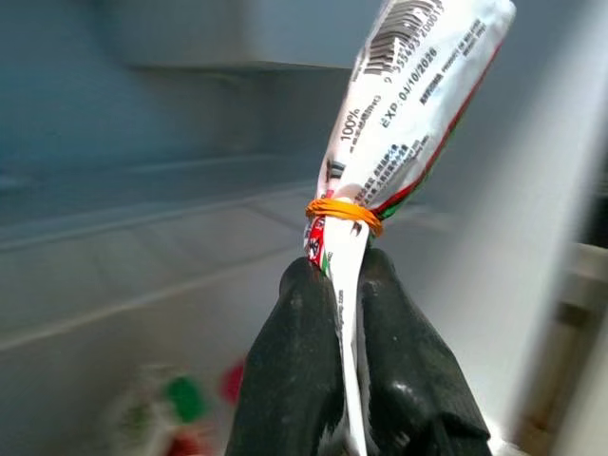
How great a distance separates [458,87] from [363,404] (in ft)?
0.220

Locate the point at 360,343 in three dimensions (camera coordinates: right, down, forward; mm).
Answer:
(10, 20, 69)

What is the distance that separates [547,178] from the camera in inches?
13.59

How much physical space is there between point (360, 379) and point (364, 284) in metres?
0.018

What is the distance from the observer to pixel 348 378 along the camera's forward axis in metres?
0.067

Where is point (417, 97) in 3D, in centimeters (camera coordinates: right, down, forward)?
(2.4, -2.8, 8.3)

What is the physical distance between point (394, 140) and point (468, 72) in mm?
22

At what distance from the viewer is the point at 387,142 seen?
0.273 feet

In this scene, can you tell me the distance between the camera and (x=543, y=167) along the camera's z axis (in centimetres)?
34.6

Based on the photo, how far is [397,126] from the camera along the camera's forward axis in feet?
0.273

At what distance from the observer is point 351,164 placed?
8.5 centimetres

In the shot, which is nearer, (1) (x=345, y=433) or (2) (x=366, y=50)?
(1) (x=345, y=433)

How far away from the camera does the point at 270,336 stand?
66 millimetres

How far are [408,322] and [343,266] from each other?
18 millimetres

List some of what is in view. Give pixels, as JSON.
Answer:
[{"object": "orange rubber band", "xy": [343, 211]}]

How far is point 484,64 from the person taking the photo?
0.275 feet
